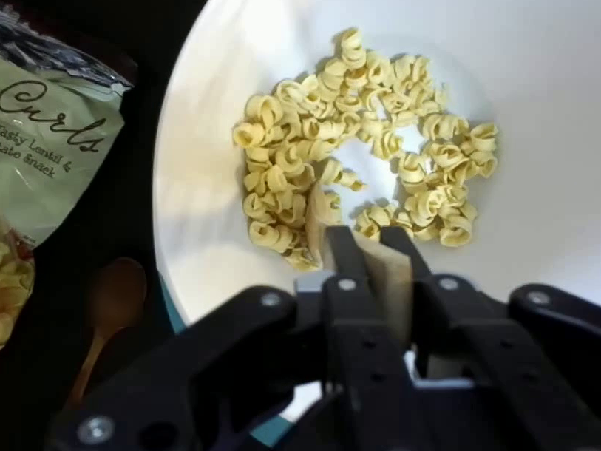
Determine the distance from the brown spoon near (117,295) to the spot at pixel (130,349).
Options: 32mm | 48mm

48mm

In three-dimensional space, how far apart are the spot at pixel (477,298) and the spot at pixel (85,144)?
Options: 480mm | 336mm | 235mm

336mm

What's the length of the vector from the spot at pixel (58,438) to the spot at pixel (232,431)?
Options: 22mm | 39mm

39mm

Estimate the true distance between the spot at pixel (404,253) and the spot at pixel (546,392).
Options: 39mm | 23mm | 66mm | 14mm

66mm

